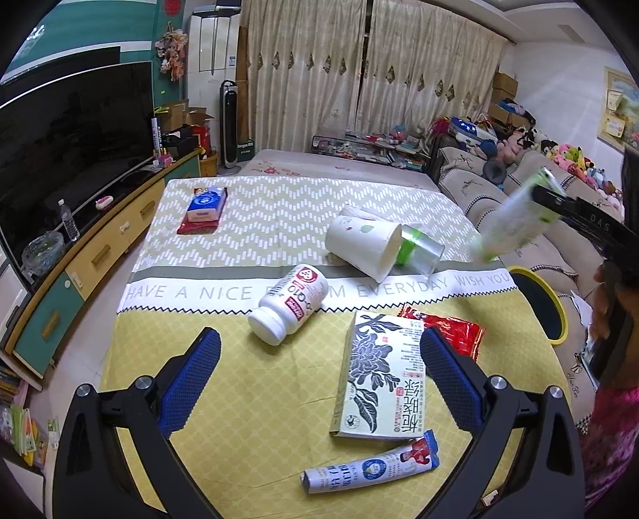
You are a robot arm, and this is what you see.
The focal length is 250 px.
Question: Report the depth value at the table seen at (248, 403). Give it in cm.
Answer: About 18.5 centimetres.

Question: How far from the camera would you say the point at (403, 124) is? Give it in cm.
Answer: Approximately 243.8 centimetres.

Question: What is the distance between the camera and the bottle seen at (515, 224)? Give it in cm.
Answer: 20.9 centimetres from the camera.

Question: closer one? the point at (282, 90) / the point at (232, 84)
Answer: Looks like the point at (232, 84).

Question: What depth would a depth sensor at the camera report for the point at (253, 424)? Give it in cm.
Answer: The depth is 17.0 centimetres.

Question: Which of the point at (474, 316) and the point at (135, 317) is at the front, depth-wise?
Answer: Looks like the point at (135, 317).

